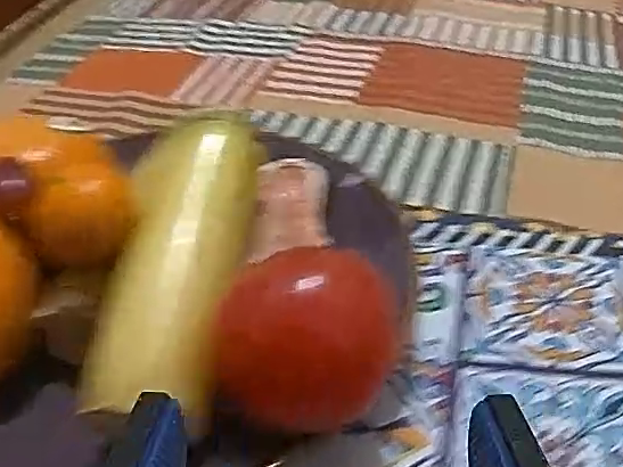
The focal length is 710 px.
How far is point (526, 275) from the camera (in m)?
0.27
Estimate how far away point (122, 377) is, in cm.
17.5
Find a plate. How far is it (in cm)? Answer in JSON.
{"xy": [15, 441], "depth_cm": 19.7}
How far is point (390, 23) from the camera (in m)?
0.93
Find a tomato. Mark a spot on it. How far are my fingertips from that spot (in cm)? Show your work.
Where the fingertips would meet: pixel (326, 438), depth ≈ 12.9 cm
Tomato: pixel (306, 328), depth ≈ 16.8 cm
Forward = object depth − fingertip depth = 16.8 − 12.9 = 3.9 cm
Right of the fingertips ≈ -0.4 cm
Down from the fingertips ≈ -1.6 cm
Straight-line distance = √(forward² + right² + down²) = √(3.9² + (-0.4)² + (-1.6)²) = 4.2 cm
